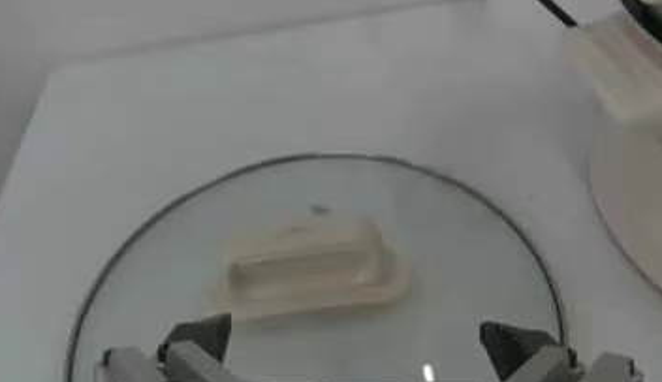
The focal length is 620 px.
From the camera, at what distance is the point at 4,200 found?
0.463m

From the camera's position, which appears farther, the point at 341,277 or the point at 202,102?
the point at 202,102

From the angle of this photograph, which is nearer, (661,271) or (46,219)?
(661,271)

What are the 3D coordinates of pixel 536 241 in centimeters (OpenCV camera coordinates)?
(13.0, 3.2, 39.1)

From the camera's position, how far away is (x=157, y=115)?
52.2 centimetres

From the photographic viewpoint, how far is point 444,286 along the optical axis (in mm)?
366

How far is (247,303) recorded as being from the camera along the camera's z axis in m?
0.336

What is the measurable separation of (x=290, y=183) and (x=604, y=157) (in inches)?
8.16

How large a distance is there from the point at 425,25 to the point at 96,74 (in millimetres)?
317

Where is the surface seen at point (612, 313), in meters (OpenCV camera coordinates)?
(0.158, 0.069, 0.350)

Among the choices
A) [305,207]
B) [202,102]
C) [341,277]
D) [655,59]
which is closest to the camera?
[655,59]

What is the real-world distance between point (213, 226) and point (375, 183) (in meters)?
0.115

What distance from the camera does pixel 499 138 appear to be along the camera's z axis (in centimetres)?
46.5

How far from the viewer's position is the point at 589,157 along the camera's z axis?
0.424 m

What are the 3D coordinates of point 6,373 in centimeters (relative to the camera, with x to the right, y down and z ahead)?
(-18.8, 10.5, 35.5)

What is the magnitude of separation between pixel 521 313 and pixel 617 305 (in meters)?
0.056

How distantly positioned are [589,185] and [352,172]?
0.533ft

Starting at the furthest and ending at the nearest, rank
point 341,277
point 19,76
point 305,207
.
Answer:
point 19,76, point 305,207, point 341,277

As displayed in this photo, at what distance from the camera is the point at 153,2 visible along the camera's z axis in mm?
578

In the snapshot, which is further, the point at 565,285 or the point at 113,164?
the point at 113,164

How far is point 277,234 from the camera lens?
0.337m

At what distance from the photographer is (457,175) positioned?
0.439m

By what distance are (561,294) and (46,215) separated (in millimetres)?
354
